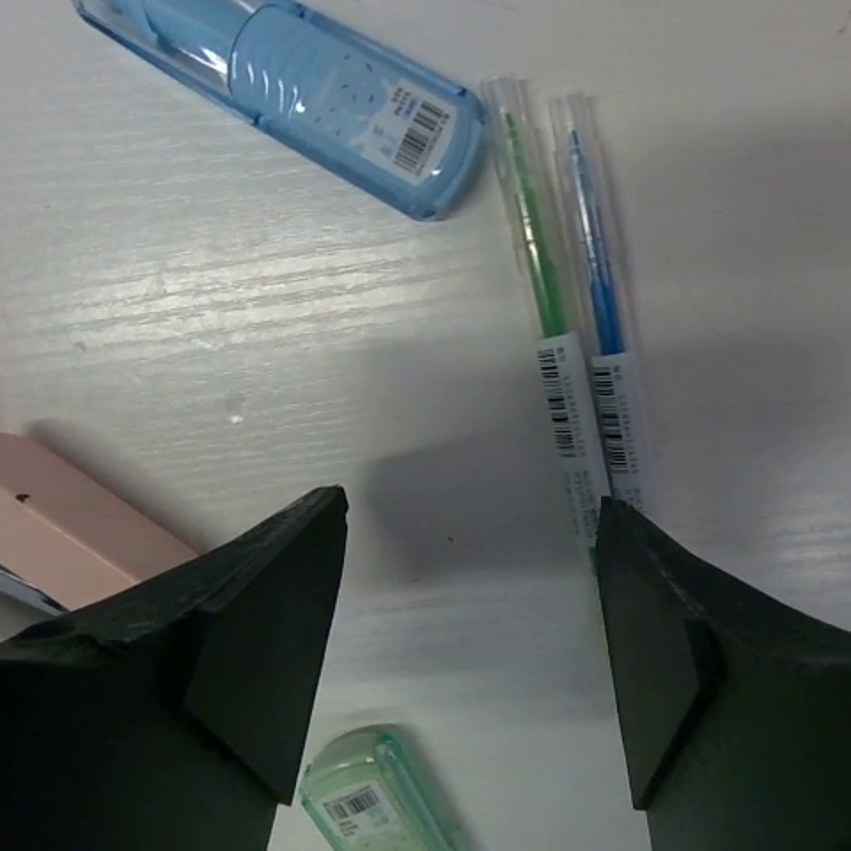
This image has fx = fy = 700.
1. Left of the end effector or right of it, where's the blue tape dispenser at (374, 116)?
left
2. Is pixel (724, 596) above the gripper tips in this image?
no
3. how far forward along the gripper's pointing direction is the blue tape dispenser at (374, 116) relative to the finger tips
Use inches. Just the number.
1.9
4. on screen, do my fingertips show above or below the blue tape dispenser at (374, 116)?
below
